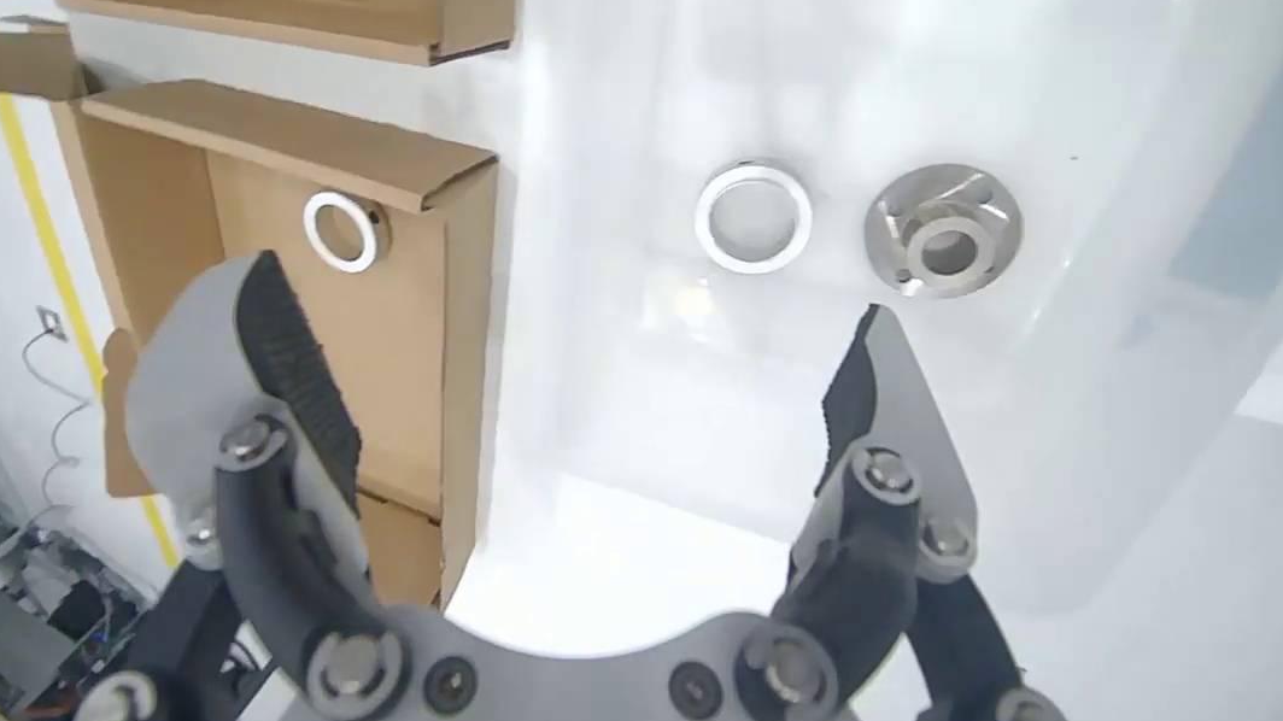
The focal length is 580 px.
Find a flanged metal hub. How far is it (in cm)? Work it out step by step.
Location: (945, 235)
Edges: (942, 164), (942, 297)
Apparent size = 297 - 164 = 133 px
Actual size ~ 5.2 cm
Depth = focal length * actual size / apparent size = 580 * 5.2 / 133 = 22.7 cm
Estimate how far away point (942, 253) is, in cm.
21.8
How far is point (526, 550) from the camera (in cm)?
42.4
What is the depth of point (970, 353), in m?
0.251
